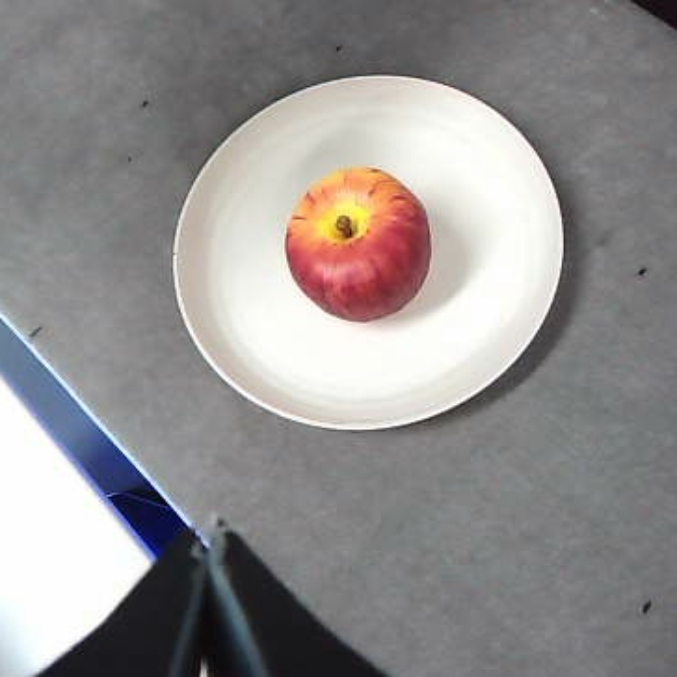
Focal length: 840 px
- the apple span across: 2.8 inches.
- distance camera to the apple: 15.5 inches.
